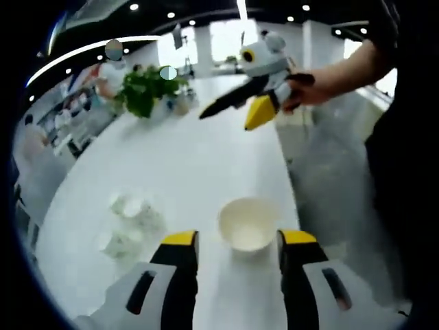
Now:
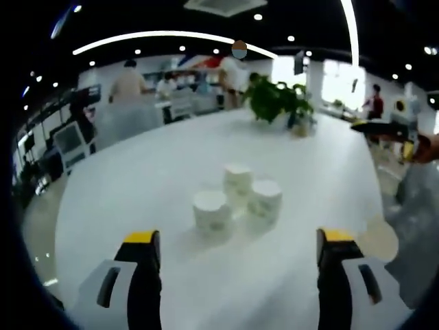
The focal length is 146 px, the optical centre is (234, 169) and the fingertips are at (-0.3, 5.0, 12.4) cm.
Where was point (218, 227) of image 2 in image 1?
[121, 254]
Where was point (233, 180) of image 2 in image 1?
[116, 210]
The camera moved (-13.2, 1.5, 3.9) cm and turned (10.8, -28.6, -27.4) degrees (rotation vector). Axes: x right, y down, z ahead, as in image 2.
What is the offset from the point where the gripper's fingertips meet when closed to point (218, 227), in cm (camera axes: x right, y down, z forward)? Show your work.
Match in image 1: (121, 254)
Lens distortion: too large to triangulate
Depth ≈ 19.9 cm
Right of the camera ≈ -2.4 cm
Down from the camera ≈ 8.4 cm
Offset = (right, down, depth) - fingertips = (-2.4, 8.4, 19.9) - (-0.3, 5.0, 12.4) = (-2.1, 3.4, 7.5) cm
Between the fingers? no
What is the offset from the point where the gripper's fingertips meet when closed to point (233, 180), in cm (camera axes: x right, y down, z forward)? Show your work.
Match in image 1: (116, 210)
Lens distortion: too large to triangulate
Depth ≈ 26.0 cm
Right of the camera = (x - centre x) × depth / focal length = (233 - 234) × 26.0 / 146 = -0.2 cm
Down from the camera = (y - centre y) × depth / focal length = (180 - 169) × 26.0 / 146 = 2.0 cm
Offset = (right, down, depth) - fingertips = (-0.2, 2.0, 26.0) - (-0.3, 5.0, 12.4) = (0.1, -3.0, 13.6) cm
Between the fingers? no
